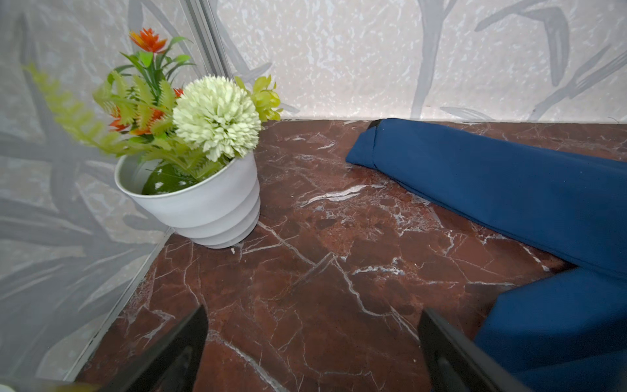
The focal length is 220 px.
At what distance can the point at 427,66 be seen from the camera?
15.11 inches

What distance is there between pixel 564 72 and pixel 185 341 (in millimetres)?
577

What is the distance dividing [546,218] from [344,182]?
0.225 meters

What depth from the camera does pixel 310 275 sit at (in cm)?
24.5

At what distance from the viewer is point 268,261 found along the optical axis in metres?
0.261

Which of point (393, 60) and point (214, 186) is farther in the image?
point (393, 60)

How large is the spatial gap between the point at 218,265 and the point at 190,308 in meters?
0.049

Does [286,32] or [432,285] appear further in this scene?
[286,32]

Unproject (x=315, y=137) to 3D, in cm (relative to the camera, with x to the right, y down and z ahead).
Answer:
(0.5, -10.2, 41.1)

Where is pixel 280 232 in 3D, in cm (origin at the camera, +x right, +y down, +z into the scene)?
(-4.1, 4.5, 28.6)

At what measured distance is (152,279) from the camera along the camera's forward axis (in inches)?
10.27

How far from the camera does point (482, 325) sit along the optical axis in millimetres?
186

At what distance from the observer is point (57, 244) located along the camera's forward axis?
0.237 meters

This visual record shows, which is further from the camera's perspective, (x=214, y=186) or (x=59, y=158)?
(x=59, y=158)

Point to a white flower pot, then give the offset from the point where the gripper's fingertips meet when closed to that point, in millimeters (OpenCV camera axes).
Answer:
(203, 203), offset (-98, -44, 104)

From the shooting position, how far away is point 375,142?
1.116 feet

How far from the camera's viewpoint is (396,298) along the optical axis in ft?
0.724

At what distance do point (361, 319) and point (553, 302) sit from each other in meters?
0.161
